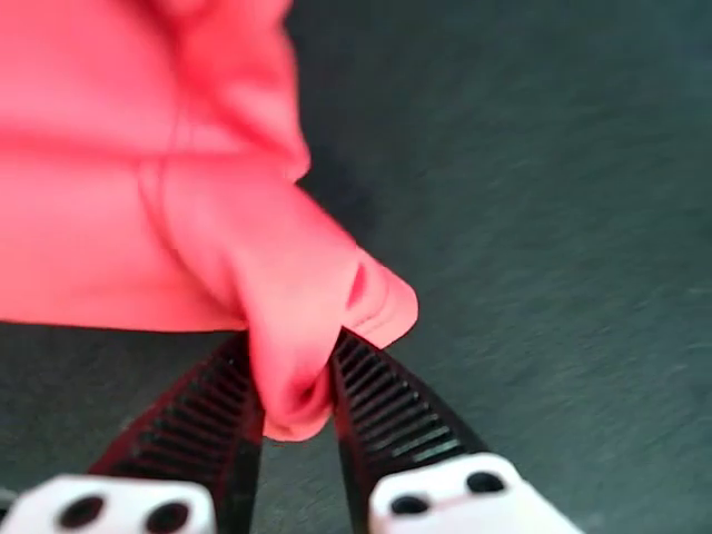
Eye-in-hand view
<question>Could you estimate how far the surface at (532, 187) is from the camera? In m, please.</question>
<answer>Close to 0.133 metres.</answer>
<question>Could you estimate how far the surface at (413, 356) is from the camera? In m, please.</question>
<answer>Close to 0.169 metres.</answer>
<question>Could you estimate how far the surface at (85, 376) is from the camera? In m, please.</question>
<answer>Close to 0.170 metres.</answer>
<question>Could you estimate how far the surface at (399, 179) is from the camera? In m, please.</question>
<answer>Close to 0.132 metres.</answer>
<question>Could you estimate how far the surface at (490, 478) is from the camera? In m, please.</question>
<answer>Close to 0.080 metres.</answer>
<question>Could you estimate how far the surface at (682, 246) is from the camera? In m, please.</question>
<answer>Close to 0.146 metres.</answer>
